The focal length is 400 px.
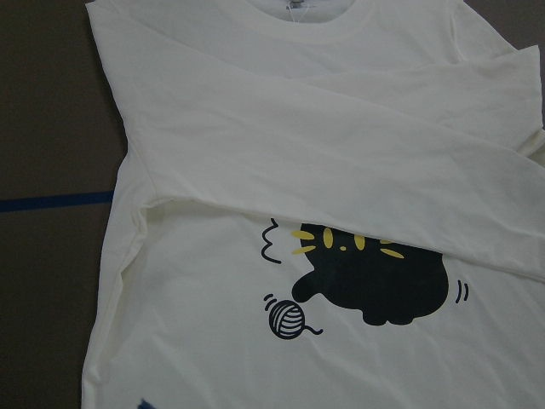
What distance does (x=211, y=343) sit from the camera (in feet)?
1.021

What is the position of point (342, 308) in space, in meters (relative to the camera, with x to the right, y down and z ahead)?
(0.060, 0.088, 0.340)

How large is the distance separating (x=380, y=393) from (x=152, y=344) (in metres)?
0.186

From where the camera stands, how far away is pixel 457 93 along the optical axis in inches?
17.58

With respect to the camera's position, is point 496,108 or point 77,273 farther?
point 496,108

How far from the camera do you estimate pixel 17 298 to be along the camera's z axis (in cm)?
29.4

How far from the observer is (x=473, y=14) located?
494mm

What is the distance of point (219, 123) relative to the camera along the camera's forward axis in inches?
14.67

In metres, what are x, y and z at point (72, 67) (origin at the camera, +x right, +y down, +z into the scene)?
(-0.183, -0.127, 0.361)

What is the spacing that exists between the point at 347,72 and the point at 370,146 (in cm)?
8.9

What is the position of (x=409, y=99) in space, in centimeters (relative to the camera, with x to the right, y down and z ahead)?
(14.6, -11.6, 42.6)

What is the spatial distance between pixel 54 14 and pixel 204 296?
0.301 m

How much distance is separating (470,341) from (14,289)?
0.379 metres

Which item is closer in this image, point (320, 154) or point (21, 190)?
point (21, 190)

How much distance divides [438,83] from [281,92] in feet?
0.609

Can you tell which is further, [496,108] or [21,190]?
[496,108]

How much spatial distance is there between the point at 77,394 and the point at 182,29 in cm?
33.6

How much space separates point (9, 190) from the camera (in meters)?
0.317

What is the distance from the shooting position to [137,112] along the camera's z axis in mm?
360

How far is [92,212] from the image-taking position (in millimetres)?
325

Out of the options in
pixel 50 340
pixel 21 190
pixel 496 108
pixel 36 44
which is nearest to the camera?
pixel 50 340

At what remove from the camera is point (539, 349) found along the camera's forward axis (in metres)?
0.365

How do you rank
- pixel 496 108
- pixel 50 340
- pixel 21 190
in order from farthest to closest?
1. pixel 496 108
2. pixel 21 190
3. pixel 50 340
